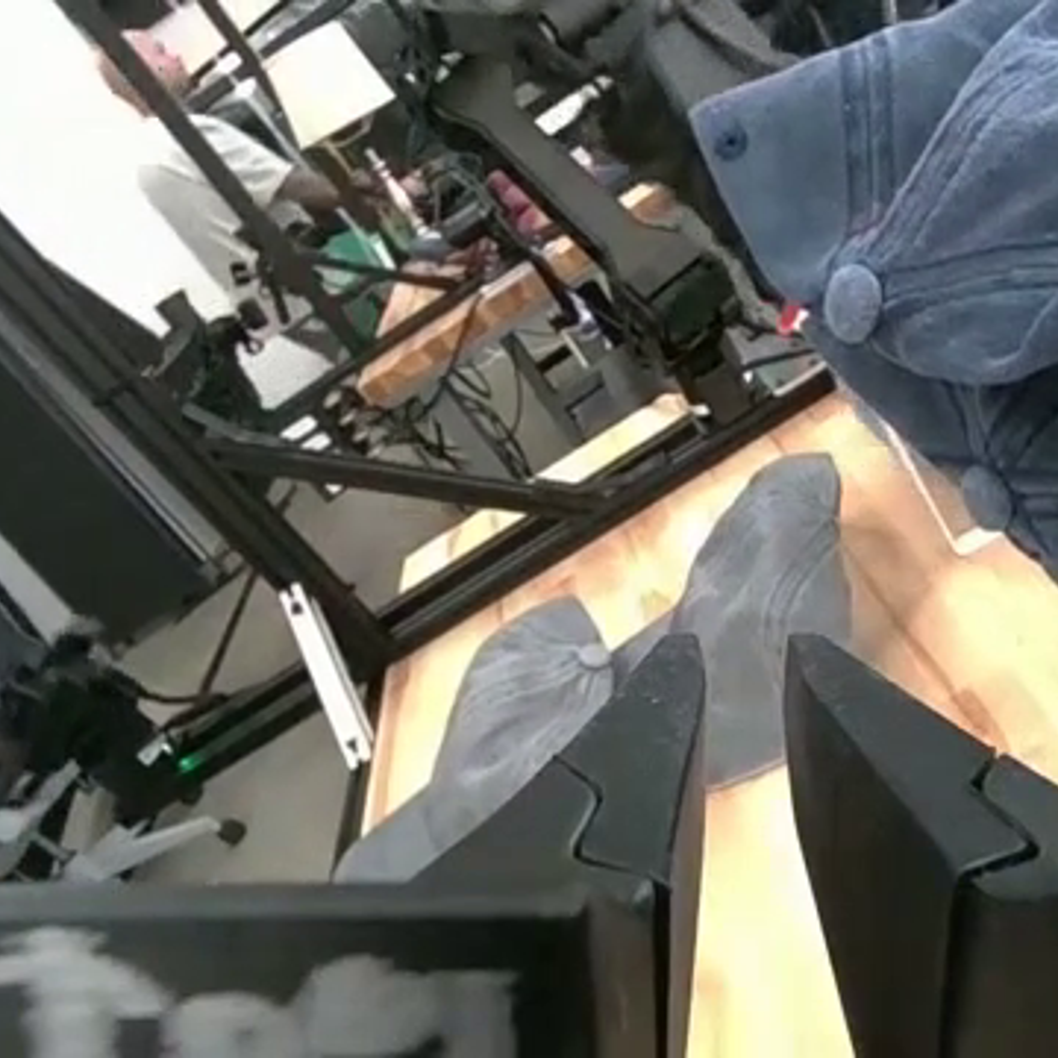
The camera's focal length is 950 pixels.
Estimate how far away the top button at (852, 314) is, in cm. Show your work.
True span ≈ 1.7 cm
Edges: (852, 265), (852, 342)
Span in pixels = 342 − 265 = 77 px
Distance = focal length × true span / span in pixels = 950 × 1.7 / 77 = 21.0 cm
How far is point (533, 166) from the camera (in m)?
0.717
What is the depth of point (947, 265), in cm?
20.1
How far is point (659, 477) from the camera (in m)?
0.793
